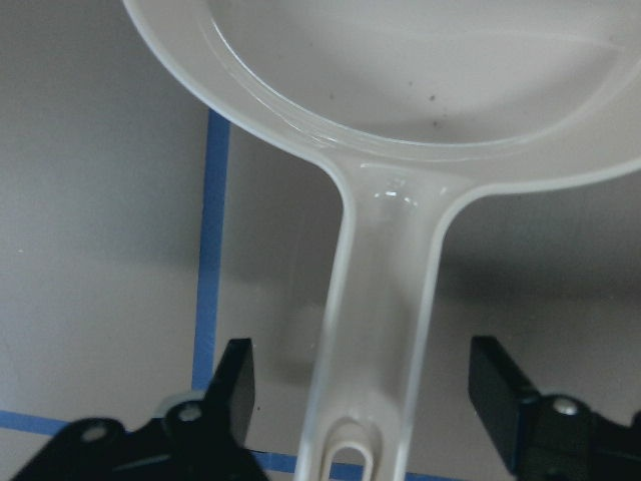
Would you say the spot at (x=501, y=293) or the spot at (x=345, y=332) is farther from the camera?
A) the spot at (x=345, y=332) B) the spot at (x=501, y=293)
B) the spot at (x=501, y=293)
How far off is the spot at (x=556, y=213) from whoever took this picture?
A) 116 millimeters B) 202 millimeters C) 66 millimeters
B) 202 millimeters
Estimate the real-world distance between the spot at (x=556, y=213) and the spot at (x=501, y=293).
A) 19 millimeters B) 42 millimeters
B) 42 millimeters
